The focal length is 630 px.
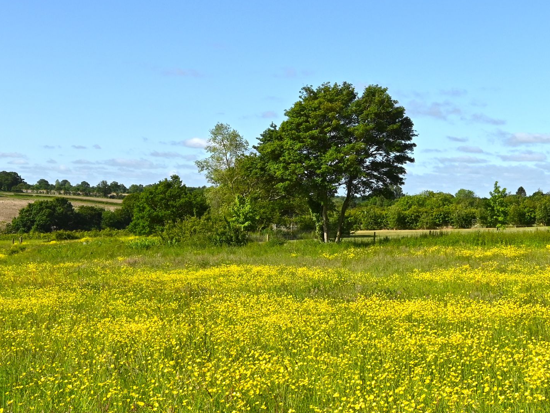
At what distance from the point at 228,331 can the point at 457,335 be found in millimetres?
3617

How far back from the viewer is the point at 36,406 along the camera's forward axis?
6663mm

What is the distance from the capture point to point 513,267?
2191 cm

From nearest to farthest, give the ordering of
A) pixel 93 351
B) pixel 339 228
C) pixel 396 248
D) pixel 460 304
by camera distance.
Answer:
1. pixel 93 351
2. pixel 460 304
3. pixel 396 248
4. pixel 339 228

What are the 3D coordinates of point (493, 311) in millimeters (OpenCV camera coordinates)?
(4168, 2005, 11978)

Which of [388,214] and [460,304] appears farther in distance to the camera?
[388,214]

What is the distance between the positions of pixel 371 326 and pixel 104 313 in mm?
5798

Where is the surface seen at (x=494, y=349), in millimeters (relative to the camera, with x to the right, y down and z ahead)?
(3077, 2005, 8806)

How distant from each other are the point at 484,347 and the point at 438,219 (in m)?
71.1

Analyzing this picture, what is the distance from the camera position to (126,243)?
42035mm

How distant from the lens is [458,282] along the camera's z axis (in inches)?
704

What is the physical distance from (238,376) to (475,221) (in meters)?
75.0

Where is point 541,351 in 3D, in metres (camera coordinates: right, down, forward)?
(3.59, 1.95, 8.45)

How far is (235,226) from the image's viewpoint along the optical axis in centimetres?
4085

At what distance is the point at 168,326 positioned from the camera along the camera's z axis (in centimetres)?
1118

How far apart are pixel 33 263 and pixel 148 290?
14.4m

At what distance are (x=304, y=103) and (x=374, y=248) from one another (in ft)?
57.4

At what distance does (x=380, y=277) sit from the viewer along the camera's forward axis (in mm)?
19755

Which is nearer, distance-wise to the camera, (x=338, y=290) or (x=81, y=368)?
(x=81, y=368)

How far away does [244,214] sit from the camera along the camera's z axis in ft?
140

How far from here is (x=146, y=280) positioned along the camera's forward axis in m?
20.2

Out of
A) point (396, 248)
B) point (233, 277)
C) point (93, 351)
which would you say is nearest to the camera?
point (93, 351)

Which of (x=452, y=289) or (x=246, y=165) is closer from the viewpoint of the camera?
(x=452, y=289)
